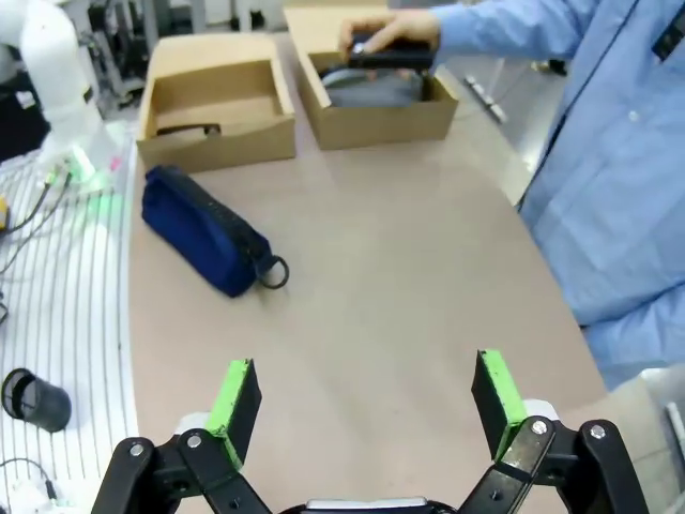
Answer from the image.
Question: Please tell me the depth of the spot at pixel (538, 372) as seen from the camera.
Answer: Its depth is about 0.456 m.

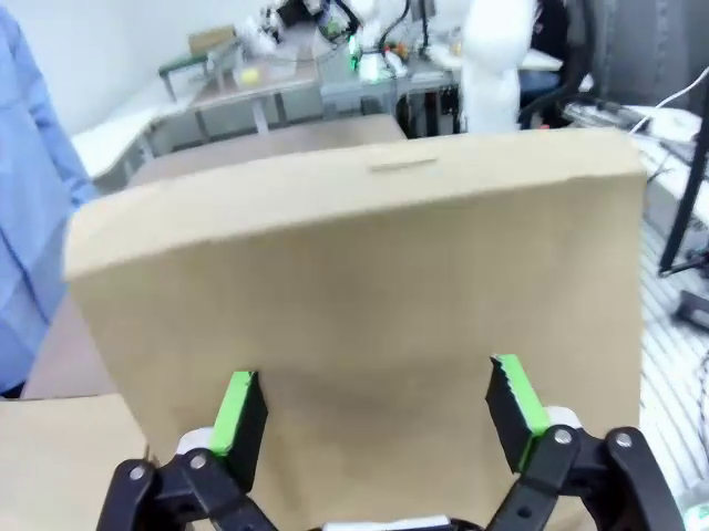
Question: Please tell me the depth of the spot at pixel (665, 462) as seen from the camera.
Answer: Its depth is about 0.349 m.

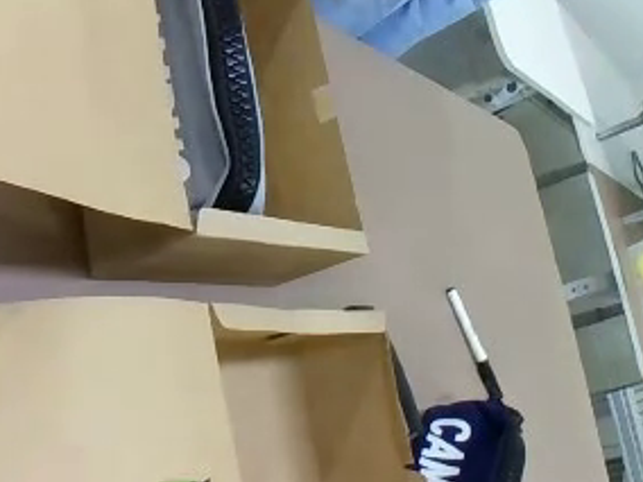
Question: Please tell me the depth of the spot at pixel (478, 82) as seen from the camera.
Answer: Its depth is about 2.030 m.

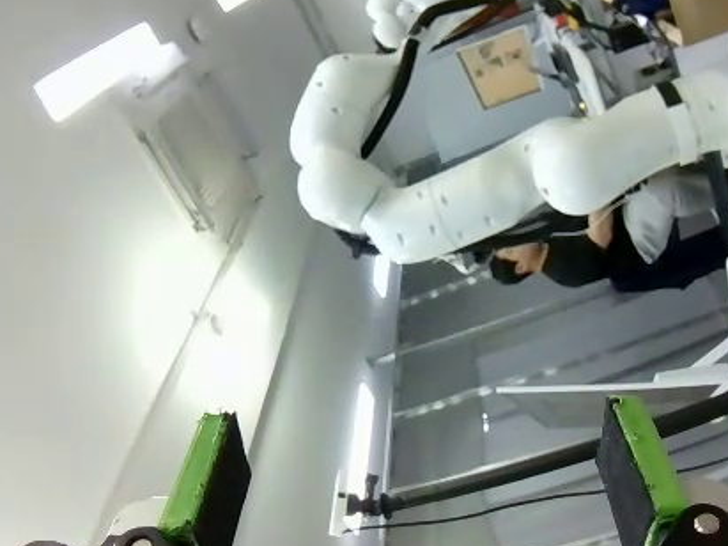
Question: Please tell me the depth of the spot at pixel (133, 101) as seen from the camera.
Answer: Its depth is about 2.736 m.

